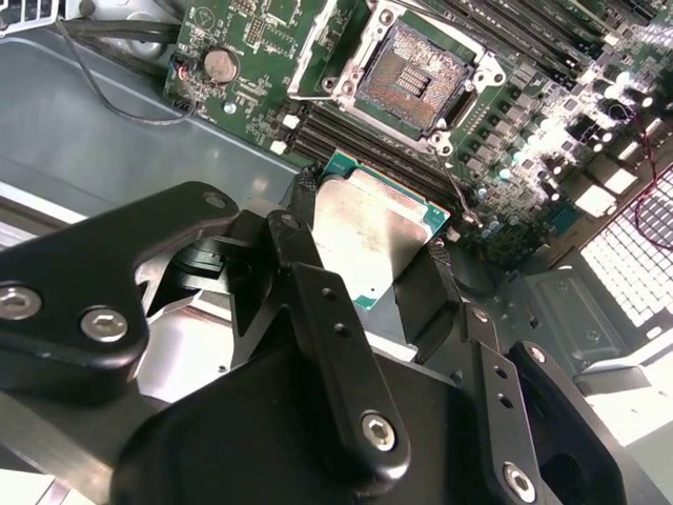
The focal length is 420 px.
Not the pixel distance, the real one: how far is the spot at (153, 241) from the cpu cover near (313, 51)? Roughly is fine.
~22 cm.
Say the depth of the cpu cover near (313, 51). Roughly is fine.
~26 cm.
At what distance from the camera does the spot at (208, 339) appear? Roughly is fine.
~42 cm.
